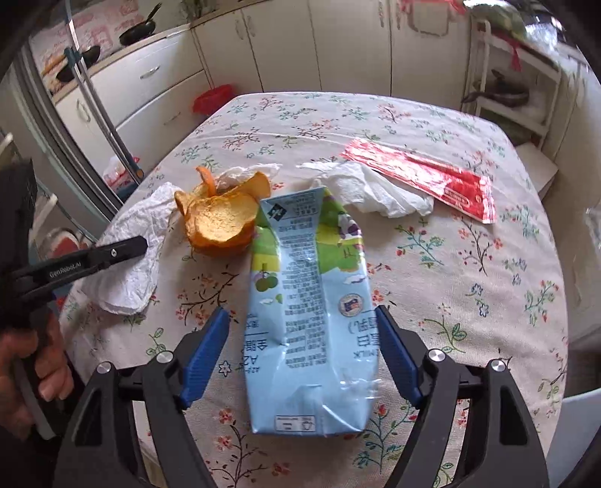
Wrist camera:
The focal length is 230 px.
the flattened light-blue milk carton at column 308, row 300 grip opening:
60 millimeters.
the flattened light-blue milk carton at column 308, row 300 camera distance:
106 millimeters.
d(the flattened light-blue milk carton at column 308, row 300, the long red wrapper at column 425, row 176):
159 millimeters.
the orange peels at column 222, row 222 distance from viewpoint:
156 millimeters.
